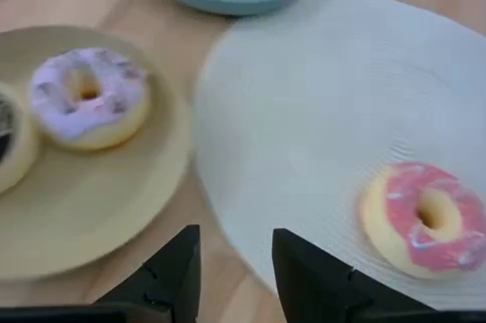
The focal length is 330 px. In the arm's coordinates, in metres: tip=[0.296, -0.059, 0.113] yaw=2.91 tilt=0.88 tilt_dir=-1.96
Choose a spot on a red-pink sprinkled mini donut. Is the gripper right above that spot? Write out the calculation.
Red-pink sprinkled mini donut: pixel (424, 221)
Going straight down, the gripper lands at: (193, 304)
Gap right in the image ≈ 0.164 m
Gap up in the image ≈ 0.056 m
Image right, in the arm's axes = (cos(yaw), sin(yaw)) = (cos(2.91), sin(2.91)) = (-0.973, 0.230)
Image up, in the arm's axes = (-sin(yaw), cos(yaw)) = (-0.230, -0.973)
Move = gap right × image right + gap up × image up = 0.164 × (-0.973, 0.230) + 0.056 × (-0.230, -0.973) = (-0.172, -0.017) m
Goal = tip + move = (0.296, -0.059) + (-0.172, -0.017) = (0.124, -0.076) m
Length of the move = √((-0.172)² + (-0.017)²) = 0.173 m
Lined up (within 0.02 m)? 0.173 ≥ 0.02, so no
